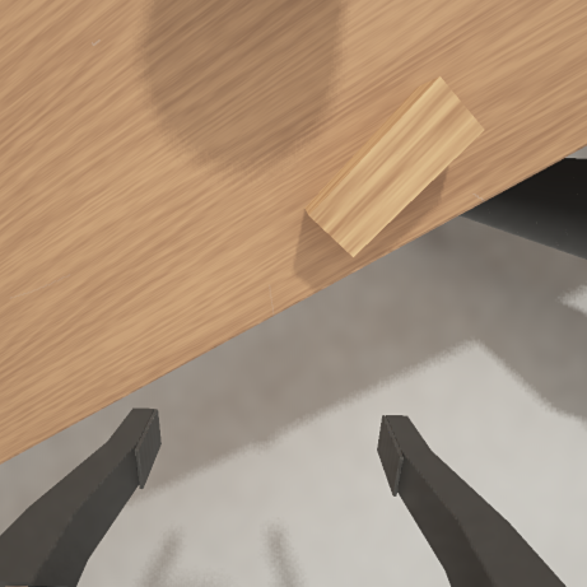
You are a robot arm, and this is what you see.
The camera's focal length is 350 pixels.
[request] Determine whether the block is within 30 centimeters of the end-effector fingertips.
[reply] Yep.
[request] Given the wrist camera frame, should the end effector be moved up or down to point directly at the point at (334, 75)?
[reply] Up.
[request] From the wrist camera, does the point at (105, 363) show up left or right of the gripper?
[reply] Left.
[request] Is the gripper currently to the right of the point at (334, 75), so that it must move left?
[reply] Nope.
